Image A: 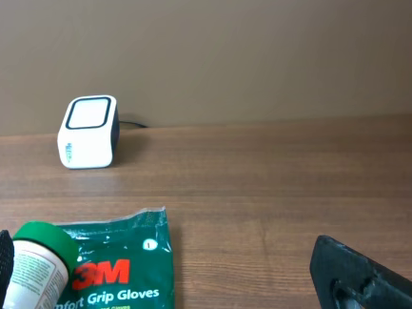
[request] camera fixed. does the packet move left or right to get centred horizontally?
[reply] right
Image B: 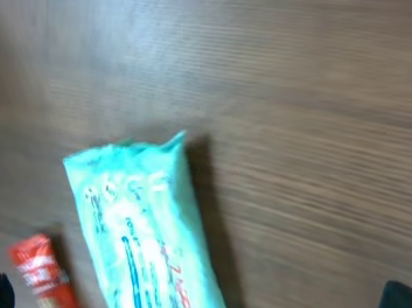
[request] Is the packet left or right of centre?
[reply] left
